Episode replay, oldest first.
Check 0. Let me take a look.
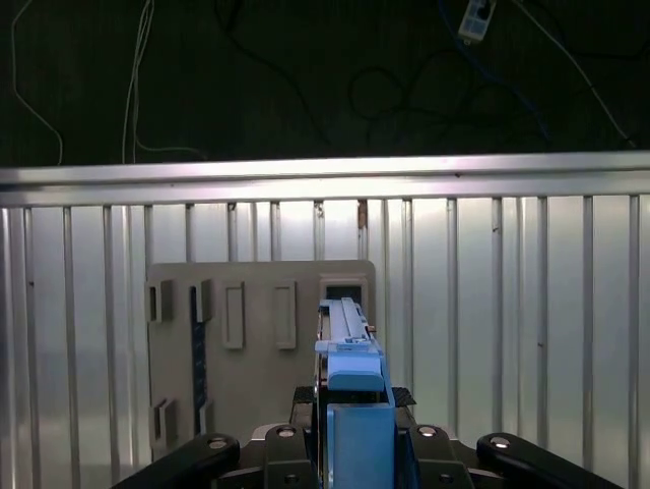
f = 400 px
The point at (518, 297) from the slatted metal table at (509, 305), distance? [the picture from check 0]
About 11 mm.
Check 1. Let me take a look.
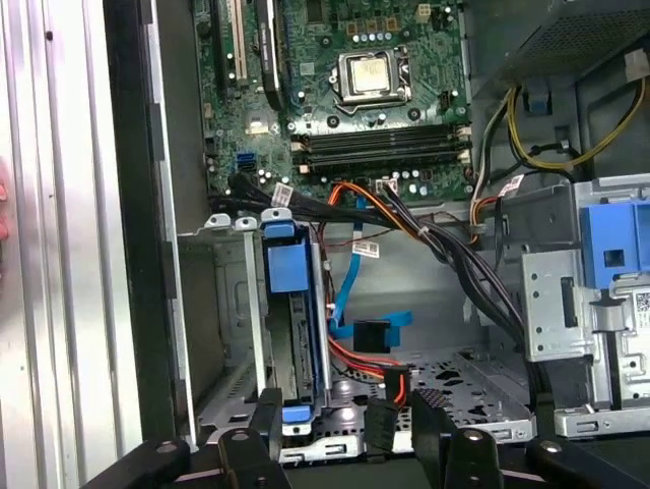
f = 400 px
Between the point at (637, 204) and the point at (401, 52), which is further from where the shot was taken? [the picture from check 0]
Looks like the point at (401, 52).
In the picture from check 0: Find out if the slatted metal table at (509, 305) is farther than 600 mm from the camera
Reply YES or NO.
NO.
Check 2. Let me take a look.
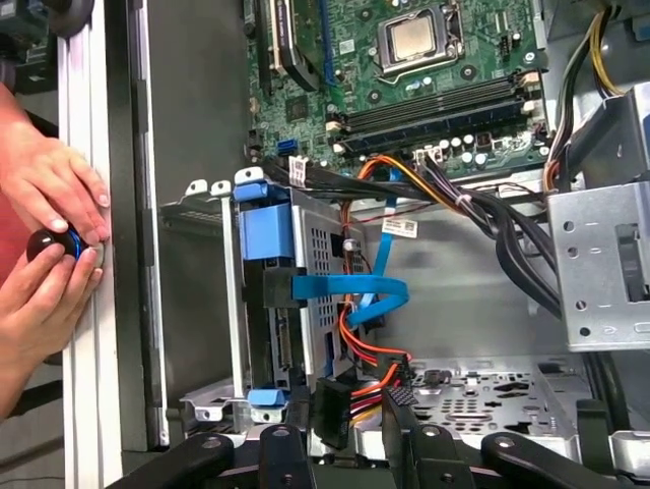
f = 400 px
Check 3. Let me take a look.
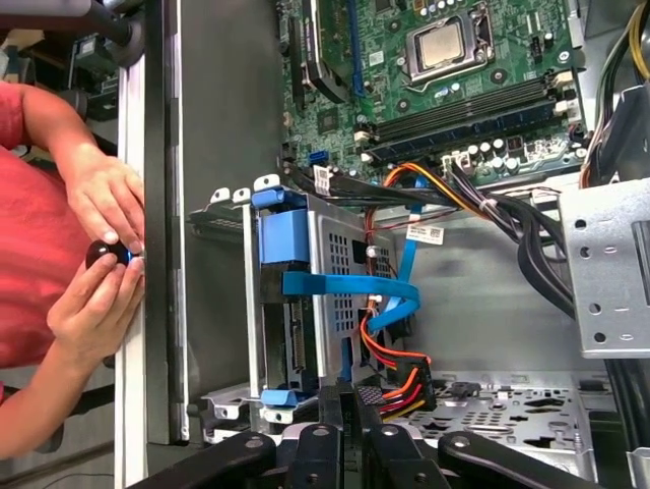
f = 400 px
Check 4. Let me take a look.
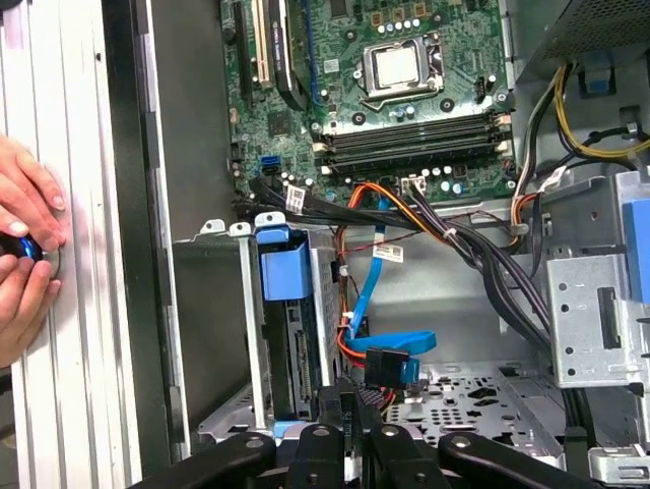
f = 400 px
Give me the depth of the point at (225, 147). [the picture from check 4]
The camera is 366 mm from the point at (225, 147).
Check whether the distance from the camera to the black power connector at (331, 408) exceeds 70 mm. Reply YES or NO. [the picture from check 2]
YES.
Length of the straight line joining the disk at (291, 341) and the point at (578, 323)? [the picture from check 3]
About 133 mm, straight-line.
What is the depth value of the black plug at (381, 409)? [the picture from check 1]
201 mm or so.
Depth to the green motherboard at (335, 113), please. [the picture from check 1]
377 mm, roughly.
